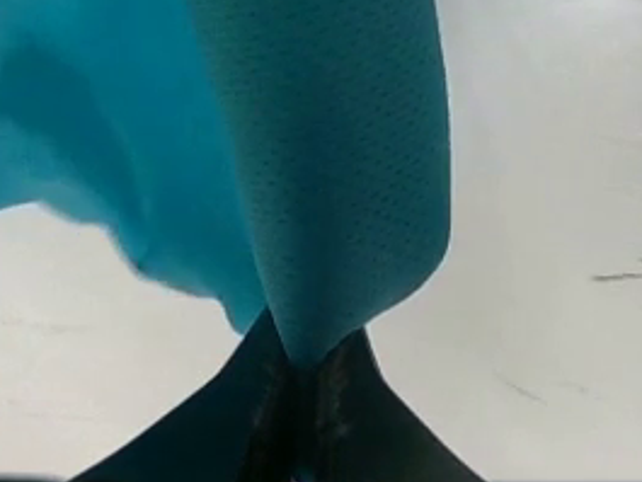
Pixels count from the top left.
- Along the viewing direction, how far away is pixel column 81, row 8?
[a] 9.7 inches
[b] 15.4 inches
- a
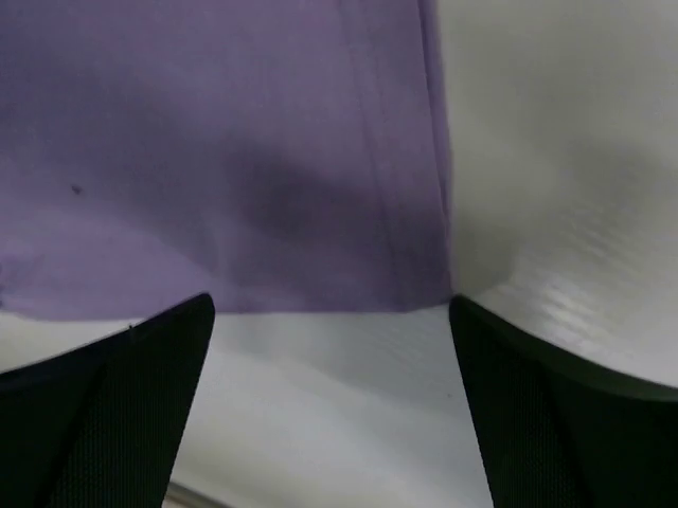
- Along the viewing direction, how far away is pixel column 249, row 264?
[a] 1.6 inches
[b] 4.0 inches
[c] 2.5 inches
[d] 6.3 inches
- d
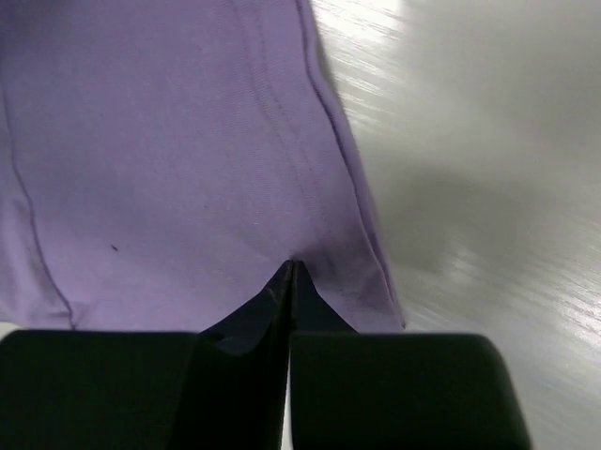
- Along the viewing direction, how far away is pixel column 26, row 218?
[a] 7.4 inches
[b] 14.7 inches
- a
